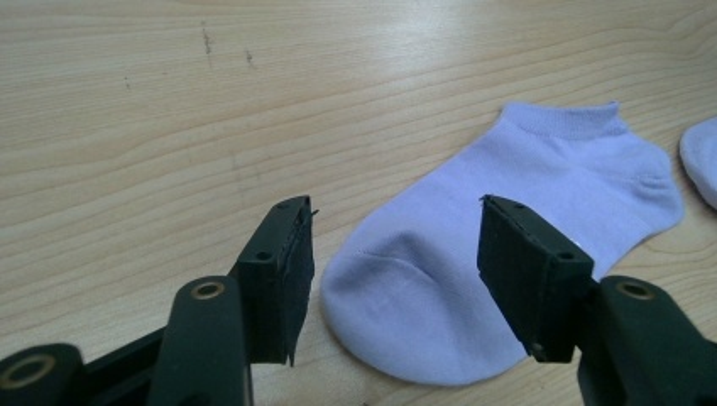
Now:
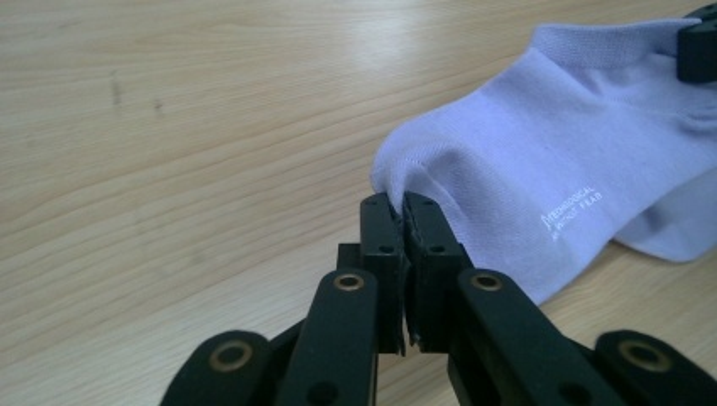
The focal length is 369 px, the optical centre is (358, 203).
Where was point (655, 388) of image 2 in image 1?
on the gripper
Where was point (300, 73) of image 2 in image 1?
[389, 34]
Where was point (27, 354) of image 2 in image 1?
[134, 288]
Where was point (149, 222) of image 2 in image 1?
[246, 169]
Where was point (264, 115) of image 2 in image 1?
[356, 73]
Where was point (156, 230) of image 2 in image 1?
[254, 178]
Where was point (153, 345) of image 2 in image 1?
hidden
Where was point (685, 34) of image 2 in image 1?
moved
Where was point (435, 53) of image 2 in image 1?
[527, 22]
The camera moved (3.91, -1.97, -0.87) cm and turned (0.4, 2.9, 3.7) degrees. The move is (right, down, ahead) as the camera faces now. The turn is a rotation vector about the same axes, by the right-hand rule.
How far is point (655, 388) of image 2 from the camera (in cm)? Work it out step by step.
Same point in image 1: it moves with the camera, so can't triangulate
Depth by eye ≈ 5.1 cm
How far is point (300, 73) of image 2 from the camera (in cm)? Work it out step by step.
Same point in image 1: (389, 34)
Lens distortion: small
Without the rotation = (389, 34) rotated by (-0.4, -2.9, -3.7) degrees = (359, 36)
Shift in x = 359 − 300 = 59 px
Pixels from centre = 359 − 358 = 1 px
Depth = (focal length × move right − pixels from centre × move ahead) / shift = (369 × 3.91 − 1 × (-0.87)) / 59 = (1442.79 − (-0.87)) / 59 = 1443.66 / 59 = 24.5 cm
